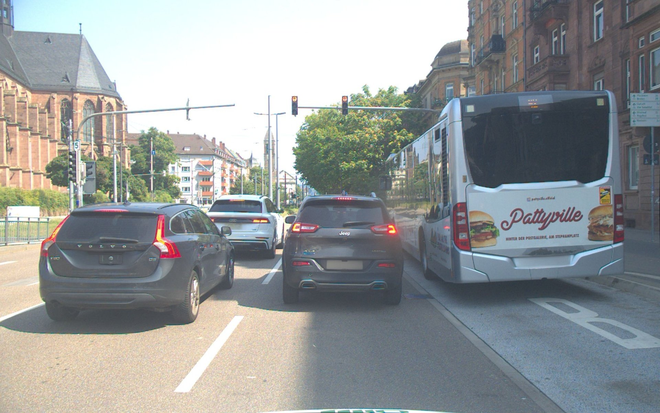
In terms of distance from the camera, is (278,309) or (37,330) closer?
(37,330)

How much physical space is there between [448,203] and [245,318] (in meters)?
3.48

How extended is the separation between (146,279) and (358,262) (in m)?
2.90

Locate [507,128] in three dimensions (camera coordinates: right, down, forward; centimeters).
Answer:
(248, -102, 800)

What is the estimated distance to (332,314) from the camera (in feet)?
25.3

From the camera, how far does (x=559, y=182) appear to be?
26.4 ft

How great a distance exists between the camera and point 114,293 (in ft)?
20.8

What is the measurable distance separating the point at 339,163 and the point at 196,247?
5983 cm

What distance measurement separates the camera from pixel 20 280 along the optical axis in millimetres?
11228

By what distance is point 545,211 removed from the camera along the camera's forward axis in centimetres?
799

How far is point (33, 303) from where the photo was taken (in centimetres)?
851

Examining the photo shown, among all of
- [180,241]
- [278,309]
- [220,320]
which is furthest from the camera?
[278,309]

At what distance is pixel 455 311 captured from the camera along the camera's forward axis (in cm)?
799

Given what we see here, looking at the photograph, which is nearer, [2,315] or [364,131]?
[2,315]

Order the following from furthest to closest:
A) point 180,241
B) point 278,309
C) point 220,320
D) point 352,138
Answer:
point 352,138 > point 278,309 > point 220,320 > point 180,241

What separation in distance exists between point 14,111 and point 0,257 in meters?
67.6

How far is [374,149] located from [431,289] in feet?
193

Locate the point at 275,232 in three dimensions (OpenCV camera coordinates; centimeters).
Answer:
(-163, 76, 1521)

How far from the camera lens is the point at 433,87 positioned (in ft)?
222

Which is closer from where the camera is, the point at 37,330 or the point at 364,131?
the point at 37,330

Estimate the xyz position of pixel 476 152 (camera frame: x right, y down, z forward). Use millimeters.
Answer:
(2060, -701, 8113)

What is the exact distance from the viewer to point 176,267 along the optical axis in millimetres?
6572

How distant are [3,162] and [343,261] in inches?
2933
